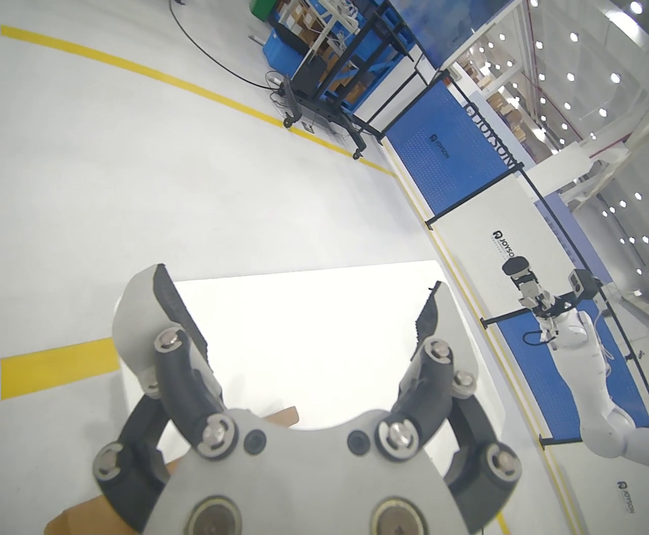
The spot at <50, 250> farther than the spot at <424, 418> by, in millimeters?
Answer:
approximately 611 millimetres
